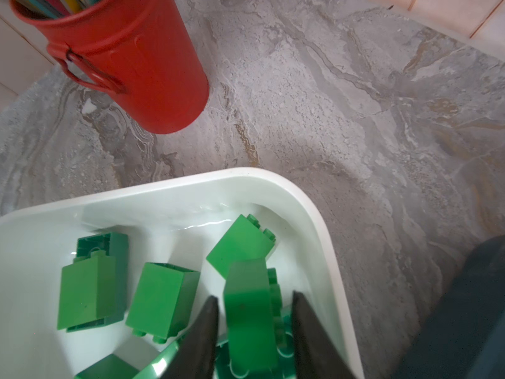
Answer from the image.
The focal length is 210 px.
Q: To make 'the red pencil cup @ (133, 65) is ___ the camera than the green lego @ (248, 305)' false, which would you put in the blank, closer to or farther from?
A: closer to
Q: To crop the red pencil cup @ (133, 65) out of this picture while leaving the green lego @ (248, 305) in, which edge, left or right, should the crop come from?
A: left
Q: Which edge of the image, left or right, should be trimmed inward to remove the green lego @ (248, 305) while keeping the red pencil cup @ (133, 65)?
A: right
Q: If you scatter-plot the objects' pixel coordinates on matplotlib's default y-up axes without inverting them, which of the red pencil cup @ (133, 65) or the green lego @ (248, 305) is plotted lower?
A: the red pencil cup
